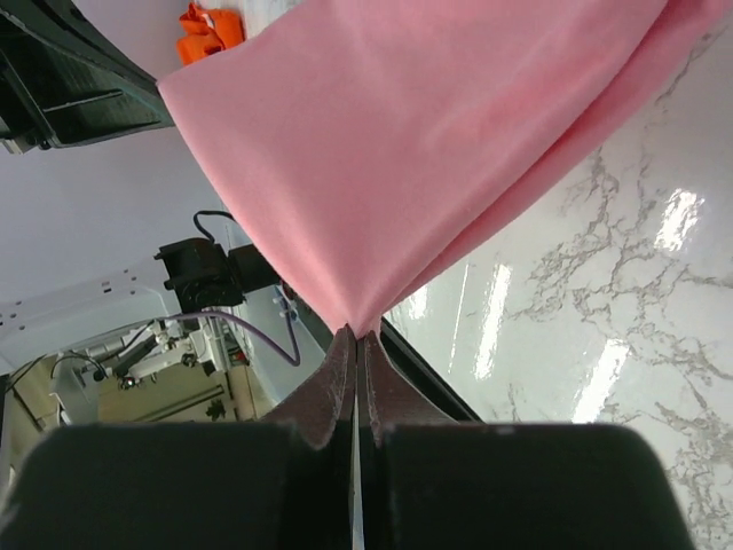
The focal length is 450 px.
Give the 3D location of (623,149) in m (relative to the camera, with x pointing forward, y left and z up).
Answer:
(0.176, -0.103, 0.050)

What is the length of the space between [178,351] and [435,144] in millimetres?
1471

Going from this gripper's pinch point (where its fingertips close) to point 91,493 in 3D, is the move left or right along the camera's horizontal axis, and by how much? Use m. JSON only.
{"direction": "left", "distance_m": 0.017}

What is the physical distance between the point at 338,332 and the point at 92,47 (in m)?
0.236

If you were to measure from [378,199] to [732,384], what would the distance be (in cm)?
15.1

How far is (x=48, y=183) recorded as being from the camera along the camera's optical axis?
0.692 metres

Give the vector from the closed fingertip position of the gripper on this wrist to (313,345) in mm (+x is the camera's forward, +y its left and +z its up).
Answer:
(466, 68, -74)

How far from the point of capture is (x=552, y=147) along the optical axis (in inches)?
6.22

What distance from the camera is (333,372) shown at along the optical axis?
4.05 inches

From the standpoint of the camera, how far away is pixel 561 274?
22.2 cm

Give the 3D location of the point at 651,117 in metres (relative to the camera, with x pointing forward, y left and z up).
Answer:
(0.163, -0.106, 0.058)

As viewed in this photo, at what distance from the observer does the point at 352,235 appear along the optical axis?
0.526ft

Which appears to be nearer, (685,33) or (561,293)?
(685,33)

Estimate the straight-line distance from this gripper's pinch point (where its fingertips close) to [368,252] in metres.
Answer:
0.030

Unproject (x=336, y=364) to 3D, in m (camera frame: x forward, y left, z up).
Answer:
(0.108, 0.007, -0.021)

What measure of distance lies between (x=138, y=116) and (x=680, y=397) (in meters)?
0.318

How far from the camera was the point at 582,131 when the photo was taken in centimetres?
15.8

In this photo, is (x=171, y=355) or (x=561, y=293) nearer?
(x=561, y=293)

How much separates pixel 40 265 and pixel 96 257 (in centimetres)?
8.4

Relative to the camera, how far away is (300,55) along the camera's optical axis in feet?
0.737

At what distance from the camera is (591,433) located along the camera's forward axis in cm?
3.3

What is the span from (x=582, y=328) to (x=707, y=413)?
0.195ft

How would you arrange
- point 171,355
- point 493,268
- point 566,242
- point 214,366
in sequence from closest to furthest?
point 566,242, point 493,268, point 171,355, point 214,366

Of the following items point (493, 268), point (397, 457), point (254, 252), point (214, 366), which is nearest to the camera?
point (397, 457)

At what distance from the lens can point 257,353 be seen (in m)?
1.029

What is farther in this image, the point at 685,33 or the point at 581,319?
the point at 581,319

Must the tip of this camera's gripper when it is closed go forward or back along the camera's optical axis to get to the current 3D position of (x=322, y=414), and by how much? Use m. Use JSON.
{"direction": "back", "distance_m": 0.070}
